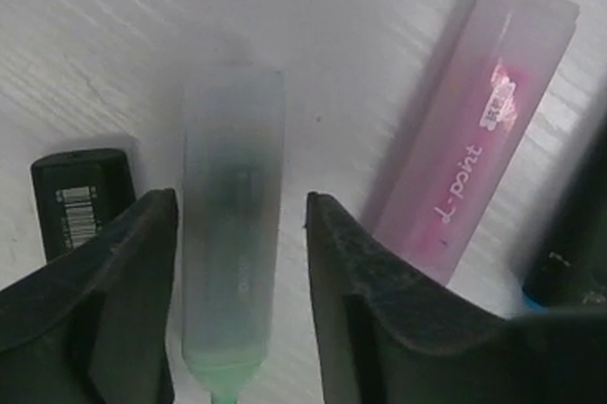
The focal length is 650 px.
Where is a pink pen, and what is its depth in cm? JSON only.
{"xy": [512, 42], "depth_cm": 14.7}
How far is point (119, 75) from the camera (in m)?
0.158
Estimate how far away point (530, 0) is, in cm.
14.6
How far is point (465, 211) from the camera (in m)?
0.158
